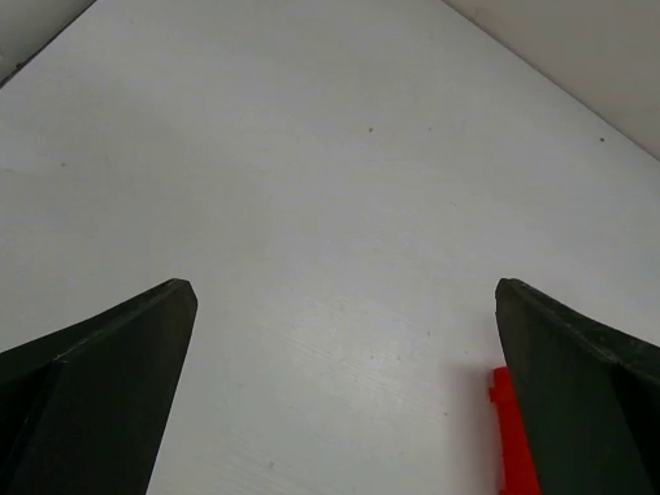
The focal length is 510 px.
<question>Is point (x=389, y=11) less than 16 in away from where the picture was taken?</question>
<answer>No</answer>
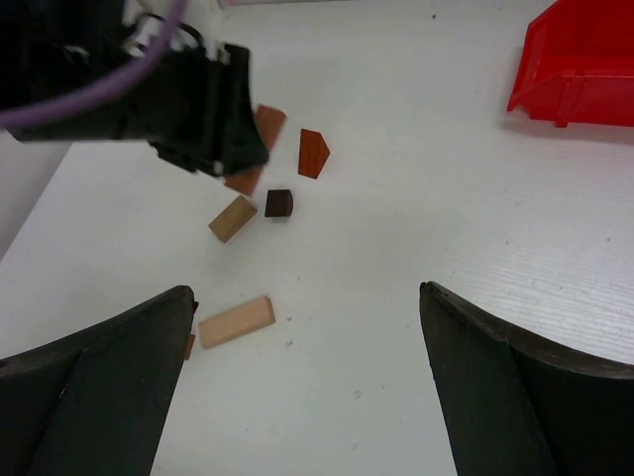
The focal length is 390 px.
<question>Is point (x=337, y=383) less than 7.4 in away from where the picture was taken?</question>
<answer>No</answer>
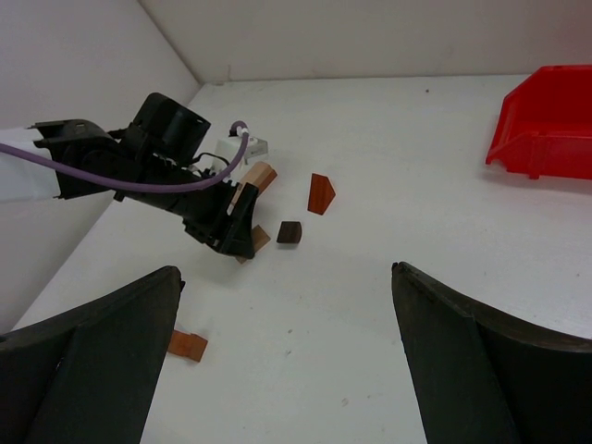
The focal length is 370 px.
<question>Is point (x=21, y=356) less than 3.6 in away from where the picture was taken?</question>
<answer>Yes</answer>
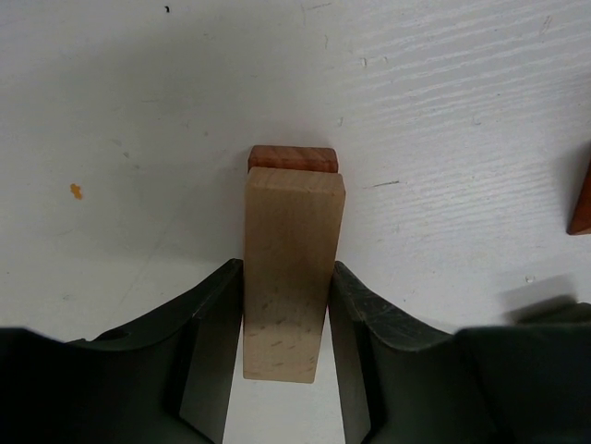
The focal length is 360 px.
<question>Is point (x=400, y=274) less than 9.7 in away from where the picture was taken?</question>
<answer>Yes</answer>
